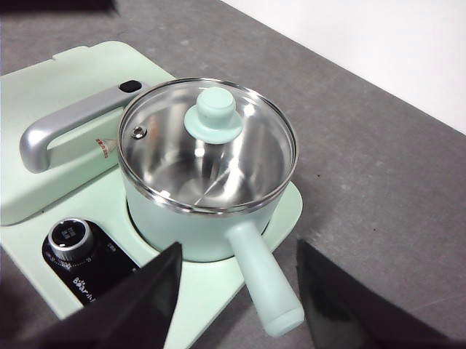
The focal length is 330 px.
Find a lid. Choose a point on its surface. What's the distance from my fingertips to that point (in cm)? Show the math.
Where the fingertips would meet: at (241, 252), depth: about 12.3 cm
Lid: at (196, 125), depth: about 26.8 cm
Forward = object depth - fingertip depth = 26.8 - 12.3 = 14.5 cm
Right of the fingertips: about -3.5 cm
Down from the fingertips: about -6.9 cm
Distance = sqrt(forward^2 + right^2 + down^2) = sqrt(14.5^2 + (-3.5)^2 + (-6.9)^2) = 16.4 cm
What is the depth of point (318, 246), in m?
0.408
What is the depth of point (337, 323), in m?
0.083
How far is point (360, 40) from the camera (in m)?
0.640
